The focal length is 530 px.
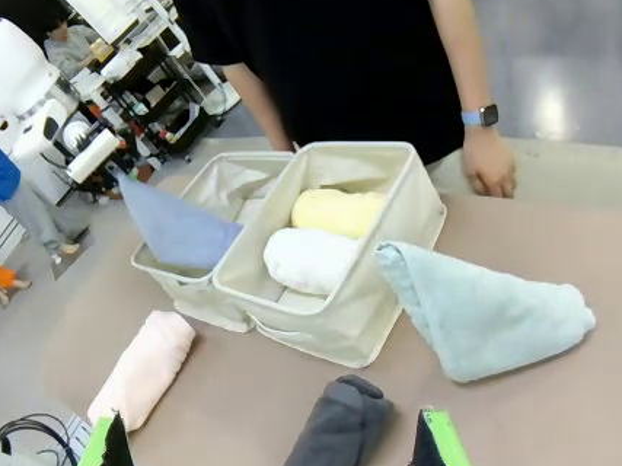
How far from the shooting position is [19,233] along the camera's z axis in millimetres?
4013

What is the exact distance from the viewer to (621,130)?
1813 millimetres

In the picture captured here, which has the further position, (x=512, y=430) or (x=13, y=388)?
(x=13, y=388)

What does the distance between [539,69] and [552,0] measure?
67.5 centimetres

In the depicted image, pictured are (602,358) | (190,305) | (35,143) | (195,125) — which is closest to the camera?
(602,358)

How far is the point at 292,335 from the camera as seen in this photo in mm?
689

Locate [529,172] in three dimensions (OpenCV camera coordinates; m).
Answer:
(0.836, -0.238, 1.913)

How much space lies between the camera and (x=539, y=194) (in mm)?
1822

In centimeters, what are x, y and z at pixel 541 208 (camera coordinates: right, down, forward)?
(32.3, -3.7, 69.9)

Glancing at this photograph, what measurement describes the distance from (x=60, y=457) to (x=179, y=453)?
447 millimetres

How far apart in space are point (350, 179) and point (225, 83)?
2949 millimetres

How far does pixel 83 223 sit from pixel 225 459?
328.2 cm

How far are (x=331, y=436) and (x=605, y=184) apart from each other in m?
1.599

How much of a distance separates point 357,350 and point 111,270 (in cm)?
73.1

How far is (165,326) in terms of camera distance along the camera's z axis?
829 millimetres

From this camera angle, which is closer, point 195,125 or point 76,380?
point 76,380

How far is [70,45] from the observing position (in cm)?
354.1

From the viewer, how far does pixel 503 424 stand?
1.769ft

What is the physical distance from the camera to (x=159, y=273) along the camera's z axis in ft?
2.673

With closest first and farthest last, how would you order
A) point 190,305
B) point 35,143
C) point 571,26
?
1. point 35,143
2. point 190,305
3. point 571,26

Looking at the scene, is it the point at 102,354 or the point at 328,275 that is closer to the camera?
the point at 328,275

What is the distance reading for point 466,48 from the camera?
763 millimetres

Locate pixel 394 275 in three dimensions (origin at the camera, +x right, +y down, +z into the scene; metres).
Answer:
(0.084, 0.042, 0.528)
